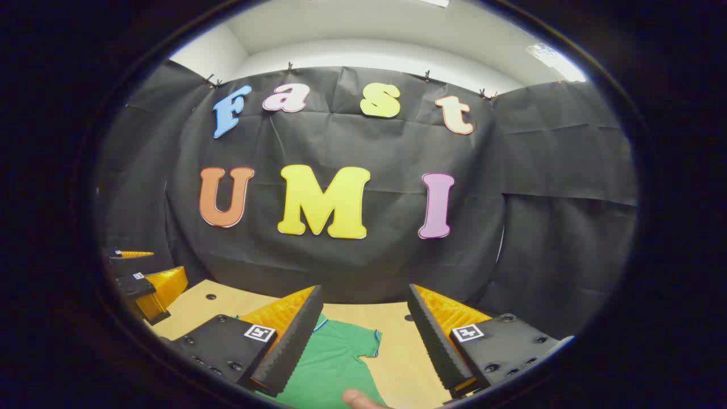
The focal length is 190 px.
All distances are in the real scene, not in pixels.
Query: How far is the spot at pixel (x=467, y=109) to the spot at pixel (x=489, y=154)? Roughly is fine.
Result: The direct distance between the spot at pixel (x=467, y=109) and the spot at pixel (x=489, y=154) works out to 33 centimeters.
Query: Looking at this photo, what's the depth of the spot at pixel (x=267, y=268)? Roughly is fine.
Result: The spot at pixel (x=267, y=268) sits 66 centimeters from the camera.
Query: Tell me the distance between the spot at pixel (x=267, y=268) and the spot at pixel (x=422, y=256). Roughly is fine.
Result: In the real scene, the spot at pixel (x=267, y=268) and the spot at pixel (x=422, y=256) are separated by 67 centimeters, point to point.
Query: Say the depth of the spot at pixel (x=410, y=83). Roughly is fine.
Result: From the viewpoint of this photo, the spot at pixel (x=410, y=83) is 76 centimeters away.
Query: What's the camera depth reading for the spot at pixel (x=422, y=256)? Roughly is fine.
Result: From the lens, the spot at pixel (x=422, y=256) is about 74 centimeters away.
Query: From the camera, how far is the spot at pixel (x=499, y=238)? Roughly is fine.
Result: The scene depth at the spot at pixel (x=499, y=238) is 75 centimeters.
Query: Between the spot at pixel (x=499, y=238) and the spot at pixel (x=410, y=83), how far is it? Roughly is fine.
Result: Taking depth into account, the spot at pixel (x=410, y=83) and the spot at pixel (x=499, y=238) are 107 centimeters apart.
